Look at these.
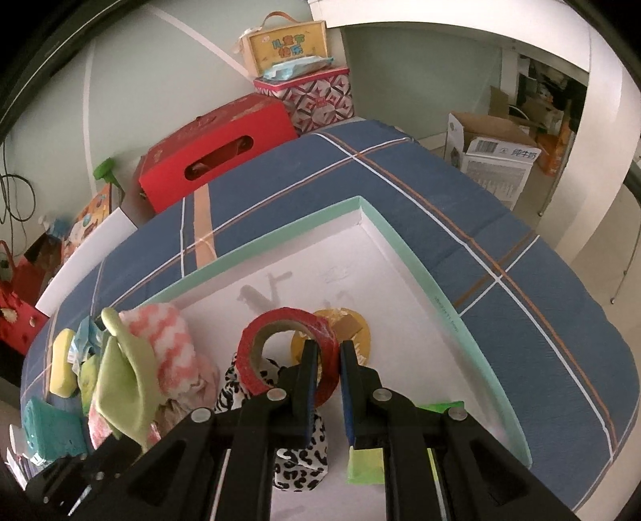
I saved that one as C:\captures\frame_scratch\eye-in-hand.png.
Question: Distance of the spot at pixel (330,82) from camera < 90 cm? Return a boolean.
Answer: True

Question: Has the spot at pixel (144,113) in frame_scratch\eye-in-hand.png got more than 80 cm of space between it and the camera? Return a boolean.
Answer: False

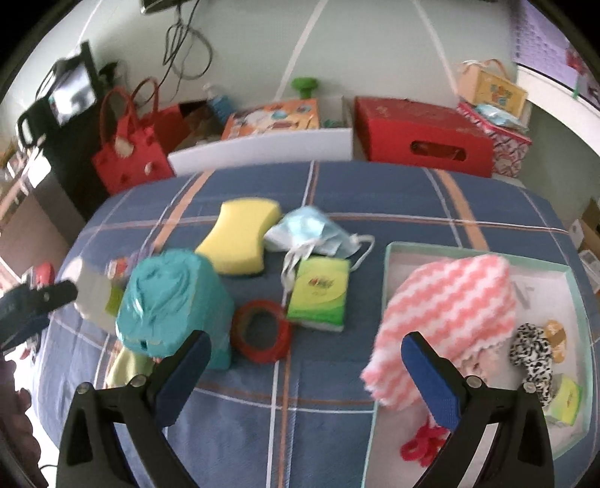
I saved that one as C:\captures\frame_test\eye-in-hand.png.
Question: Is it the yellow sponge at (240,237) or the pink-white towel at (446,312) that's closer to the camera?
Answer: The pink-white towel

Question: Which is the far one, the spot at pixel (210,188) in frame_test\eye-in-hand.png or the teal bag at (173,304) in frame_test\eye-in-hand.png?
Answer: The spot at pixel (210,188) in frame_test\eye-in-hand.png

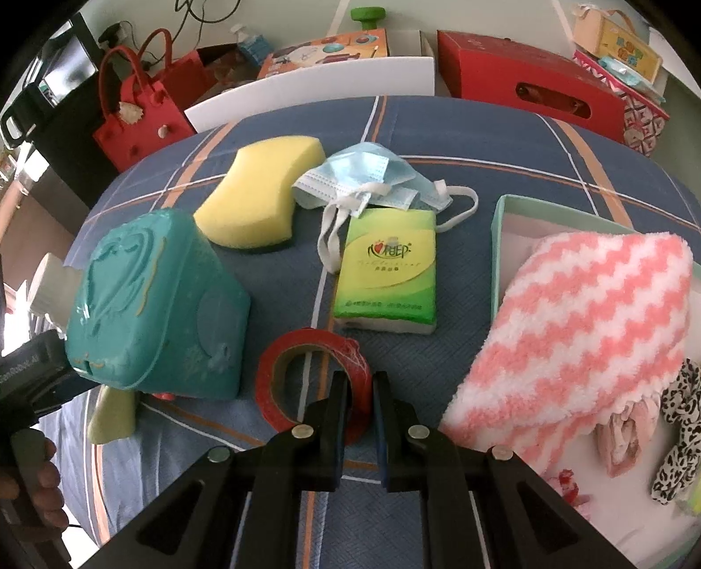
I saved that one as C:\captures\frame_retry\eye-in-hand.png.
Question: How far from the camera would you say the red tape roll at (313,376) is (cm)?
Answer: Approximately 13.2 cm

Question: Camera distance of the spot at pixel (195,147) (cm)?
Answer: Approximately 30.2 cm

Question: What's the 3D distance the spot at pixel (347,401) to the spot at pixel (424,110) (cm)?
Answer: Approximately 28.4 cm

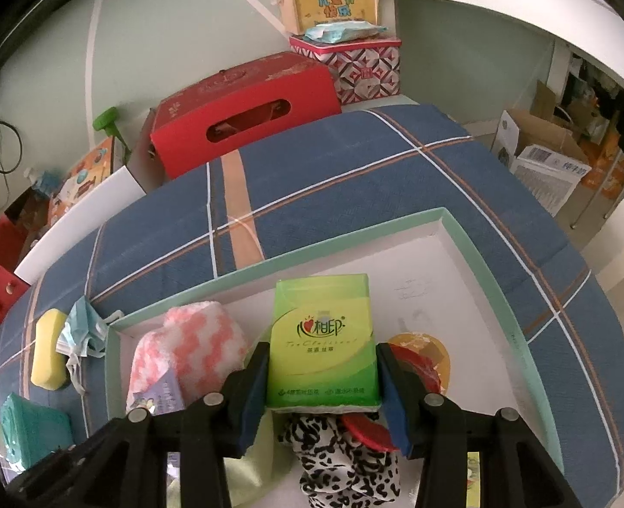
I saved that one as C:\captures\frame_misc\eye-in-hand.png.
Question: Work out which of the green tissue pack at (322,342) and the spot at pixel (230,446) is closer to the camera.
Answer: The spot at pixel (230,446)

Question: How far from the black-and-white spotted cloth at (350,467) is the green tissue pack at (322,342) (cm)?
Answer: Approximately 6.8 cm

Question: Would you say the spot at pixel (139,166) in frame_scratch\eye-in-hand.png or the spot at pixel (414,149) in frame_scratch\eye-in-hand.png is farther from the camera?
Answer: The spot at pixel (139,166) in frame_scratch\eye-in-hand.png

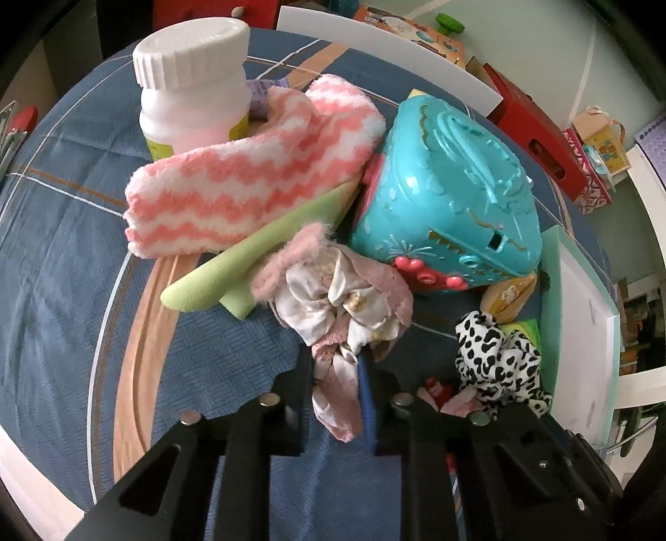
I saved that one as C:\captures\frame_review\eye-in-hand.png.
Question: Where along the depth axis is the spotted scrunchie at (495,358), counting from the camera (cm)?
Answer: Approximately 9.3 cm

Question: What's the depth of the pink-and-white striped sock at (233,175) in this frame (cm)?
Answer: Approximately 9.0 cm

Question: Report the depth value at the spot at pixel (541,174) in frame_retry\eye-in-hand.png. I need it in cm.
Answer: Approximately 17.2 cm

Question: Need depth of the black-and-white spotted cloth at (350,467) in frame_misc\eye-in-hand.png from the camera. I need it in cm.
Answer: Approximately 9.7 cm

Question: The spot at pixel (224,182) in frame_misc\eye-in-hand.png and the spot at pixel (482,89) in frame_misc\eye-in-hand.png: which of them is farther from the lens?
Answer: The spot at pixel (482,89) in frame_misc\eye-in-hand.png

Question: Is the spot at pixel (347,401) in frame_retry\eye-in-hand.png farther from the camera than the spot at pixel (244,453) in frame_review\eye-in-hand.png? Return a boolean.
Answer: True

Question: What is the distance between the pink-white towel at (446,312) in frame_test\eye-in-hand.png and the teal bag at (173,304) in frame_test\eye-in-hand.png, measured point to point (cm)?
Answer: Approximately 19.3 cm

